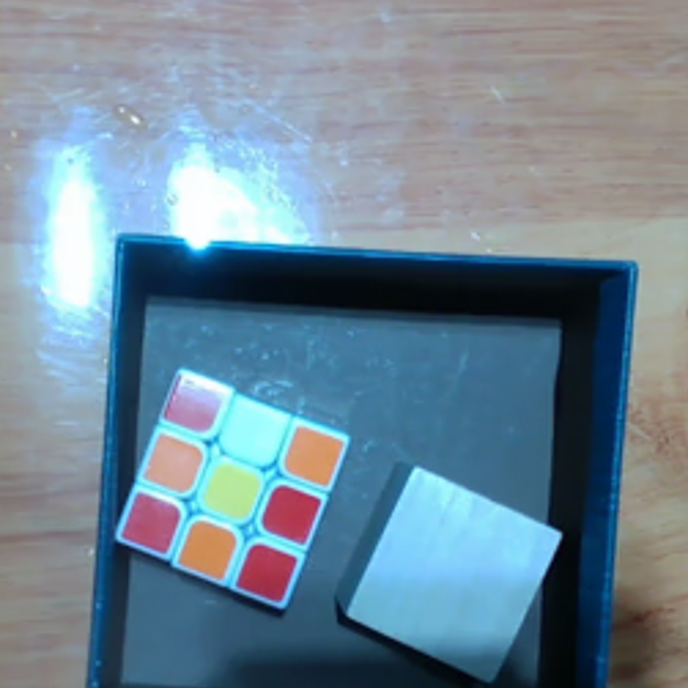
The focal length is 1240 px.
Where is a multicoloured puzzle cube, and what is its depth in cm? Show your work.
Location: (228, 500)
Edges: (146, 454), (316, 523)
Apparent span = sqrt((316 - 146)^2 + (523 - 454)^2) = 183 px
True span ≈ 5.4 cm
Depth = focal length * true span / apparent span = 1240 * 5.4 / 183 = 36.6 cm
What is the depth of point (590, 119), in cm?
42.4
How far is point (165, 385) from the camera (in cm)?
42.0
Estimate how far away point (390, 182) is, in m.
0.425
